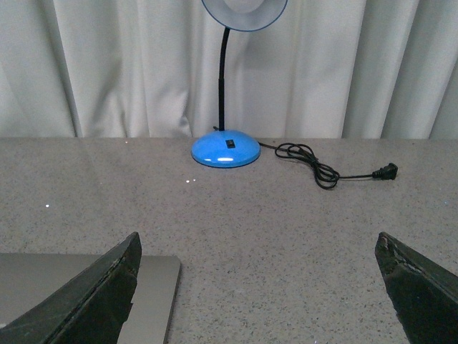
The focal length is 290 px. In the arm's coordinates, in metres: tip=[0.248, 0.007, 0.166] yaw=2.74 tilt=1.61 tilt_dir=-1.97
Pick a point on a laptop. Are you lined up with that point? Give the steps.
Laptop: pixel (154, 287)
Going straight down, the gripper lands: below the picture
Error right in the picture ~ -0.093 m
Error up in the picture ~ 0.133 m
Picture right, in the arm's axes = (cos(yaw), sin(yaw)) = (cos(2.74), sin(2.74)) = (-0.920, 0.391)
Picture up, in the arm's axes = (-sin(yaw), cos(yaw)) = (-0.391, -0.920)
Move = error right * picture right + error up * picture up = -0.093 * (-0.920, 0.391) + 0.133 * (-0.391, -0.920) = (0.034, -0.159) m
Target = tip + move = (0.248, 0.007) + (0.034, -0.159) = (0.282, -0.152) m
Distance to move = sqrt(0.034**2 + (-0.159)**2) = 0.163 m
Lined up (within 0.02 m)? 0.163 >= 0.02, so no
